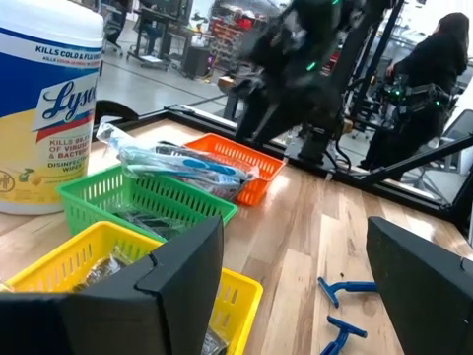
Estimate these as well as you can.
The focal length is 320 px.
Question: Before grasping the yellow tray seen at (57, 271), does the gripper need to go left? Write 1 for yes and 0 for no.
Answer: 1

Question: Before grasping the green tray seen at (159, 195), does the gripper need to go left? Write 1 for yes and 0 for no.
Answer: 1

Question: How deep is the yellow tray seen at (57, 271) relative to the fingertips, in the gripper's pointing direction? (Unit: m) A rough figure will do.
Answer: 0.10 metres

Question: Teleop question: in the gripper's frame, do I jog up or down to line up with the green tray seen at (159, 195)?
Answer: down

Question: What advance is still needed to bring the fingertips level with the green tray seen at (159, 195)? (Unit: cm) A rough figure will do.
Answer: 27 centimetres

